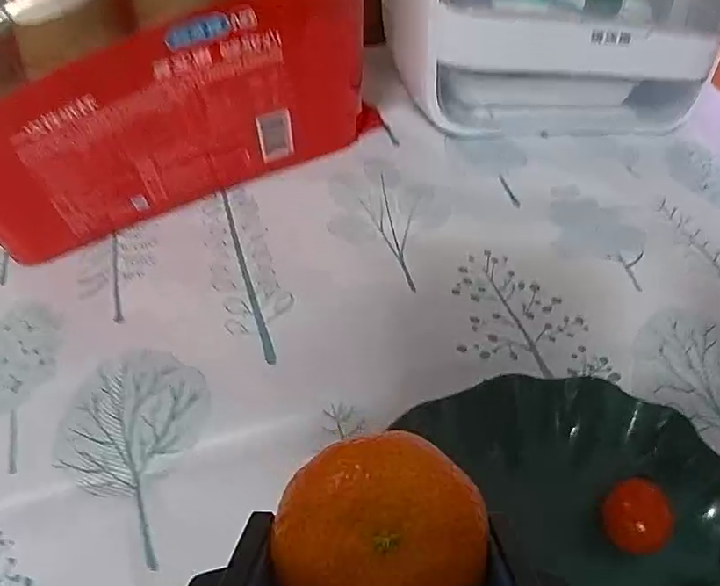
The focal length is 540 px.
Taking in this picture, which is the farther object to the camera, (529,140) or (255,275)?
(529,140)

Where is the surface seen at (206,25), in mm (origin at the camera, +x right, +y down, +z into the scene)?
(-82, -149, 262)

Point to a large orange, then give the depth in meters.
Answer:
(379, 539), 0.088 meters

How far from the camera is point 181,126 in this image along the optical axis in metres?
0.310

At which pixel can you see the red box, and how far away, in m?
[164,131], 0.306 m

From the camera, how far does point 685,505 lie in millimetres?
211

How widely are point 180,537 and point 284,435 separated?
0.243ft

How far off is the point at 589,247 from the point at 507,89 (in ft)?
0.437

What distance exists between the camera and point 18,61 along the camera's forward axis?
236mm

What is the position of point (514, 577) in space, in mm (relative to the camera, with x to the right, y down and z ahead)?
(29, 51, 85)

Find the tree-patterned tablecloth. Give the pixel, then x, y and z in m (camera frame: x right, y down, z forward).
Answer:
(217, 359), at (-0.079, 0.036, 0.291)

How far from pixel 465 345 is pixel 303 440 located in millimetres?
101

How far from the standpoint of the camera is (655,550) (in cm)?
19.6

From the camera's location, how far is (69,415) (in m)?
0.275

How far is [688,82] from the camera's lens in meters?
0.358

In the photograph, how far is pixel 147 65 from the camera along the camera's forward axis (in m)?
0.264

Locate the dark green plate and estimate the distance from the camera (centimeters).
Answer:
[550, 416], 24.0 centimeters

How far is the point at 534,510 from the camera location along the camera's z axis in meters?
0.223

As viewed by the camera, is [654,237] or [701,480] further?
[654,237]

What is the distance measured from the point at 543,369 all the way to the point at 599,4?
0.817 feet

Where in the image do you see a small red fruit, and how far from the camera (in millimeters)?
(636,515), 200 millimeters

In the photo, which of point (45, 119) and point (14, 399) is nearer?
point (45, 119)
